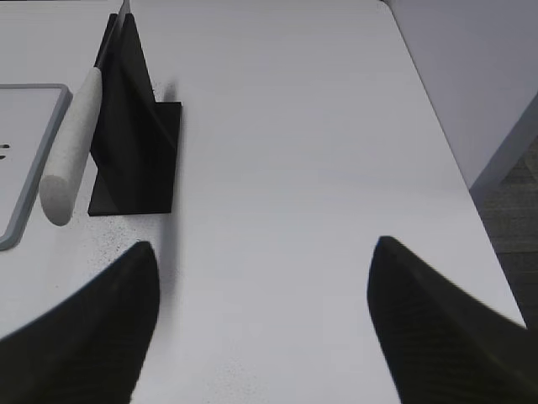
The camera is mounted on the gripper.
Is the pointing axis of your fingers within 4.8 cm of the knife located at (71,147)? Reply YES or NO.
NO
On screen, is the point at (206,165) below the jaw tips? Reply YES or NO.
NO.
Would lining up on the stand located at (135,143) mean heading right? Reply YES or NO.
NO
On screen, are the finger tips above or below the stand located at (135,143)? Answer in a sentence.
The finger tips appear below the stand located at (135,143) in the shot.
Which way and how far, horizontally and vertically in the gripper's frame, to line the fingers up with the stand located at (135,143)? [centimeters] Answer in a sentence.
It's 11.7 cm to the left and 4.9 cm down in the gripper's frame.
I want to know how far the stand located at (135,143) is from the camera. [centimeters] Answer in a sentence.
It's roughly 38.4 cm from the lens.
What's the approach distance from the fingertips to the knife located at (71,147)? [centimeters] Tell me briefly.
14.8 cm in the pointing direction.
